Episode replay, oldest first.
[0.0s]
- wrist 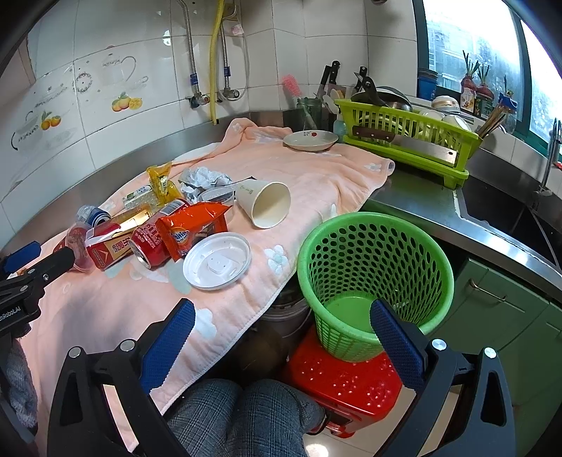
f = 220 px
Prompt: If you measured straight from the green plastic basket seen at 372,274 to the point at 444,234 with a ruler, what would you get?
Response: Around 20.2 centimeters.

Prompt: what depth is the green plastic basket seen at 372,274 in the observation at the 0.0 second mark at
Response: Around 48.6 centimeters.

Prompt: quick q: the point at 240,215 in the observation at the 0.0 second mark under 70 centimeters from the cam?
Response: Yes.

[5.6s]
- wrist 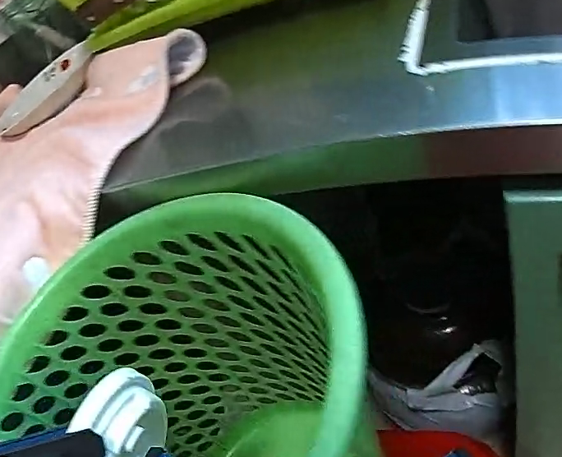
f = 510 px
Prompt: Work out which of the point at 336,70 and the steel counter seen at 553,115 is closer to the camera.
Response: The steel counter seen at 553,115.

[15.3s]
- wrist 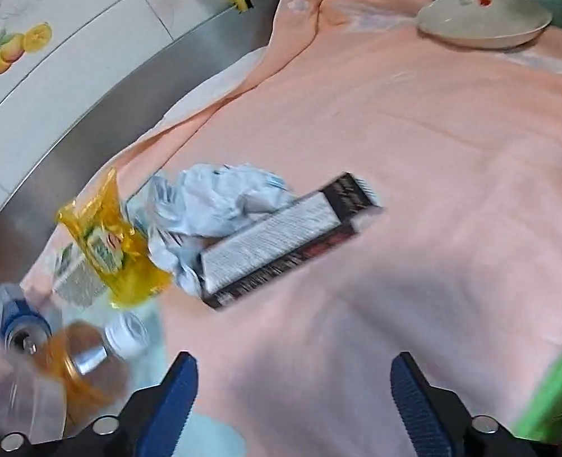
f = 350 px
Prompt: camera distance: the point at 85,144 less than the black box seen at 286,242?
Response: No.

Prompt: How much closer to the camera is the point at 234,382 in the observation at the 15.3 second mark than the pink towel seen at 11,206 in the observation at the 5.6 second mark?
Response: 20.3 centimeters.

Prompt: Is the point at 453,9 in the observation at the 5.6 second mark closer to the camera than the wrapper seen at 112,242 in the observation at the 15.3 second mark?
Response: No.

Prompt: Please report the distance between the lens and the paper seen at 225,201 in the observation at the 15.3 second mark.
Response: Around 24.5 centimeters.

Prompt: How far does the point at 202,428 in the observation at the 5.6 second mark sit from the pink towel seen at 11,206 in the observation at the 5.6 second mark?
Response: Around 26.7 centimeters.

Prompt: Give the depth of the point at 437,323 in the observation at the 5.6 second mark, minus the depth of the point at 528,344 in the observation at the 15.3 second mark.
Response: 43.7 centimeters.

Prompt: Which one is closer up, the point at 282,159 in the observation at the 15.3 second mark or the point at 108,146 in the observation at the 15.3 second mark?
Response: The point at 282,159 in the observation at the 15.3 second mark.

